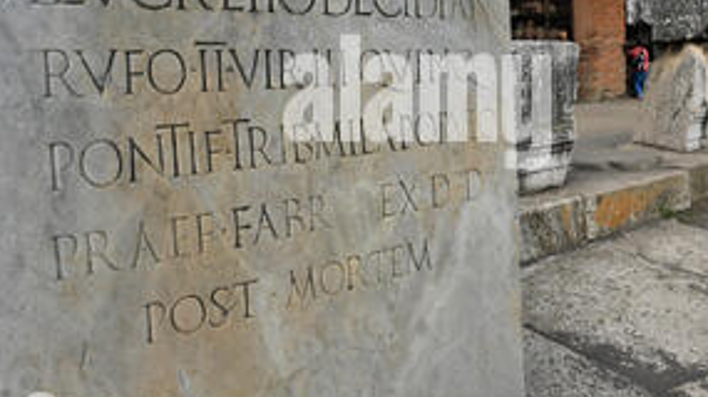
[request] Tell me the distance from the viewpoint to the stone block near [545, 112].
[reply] 3.583 m
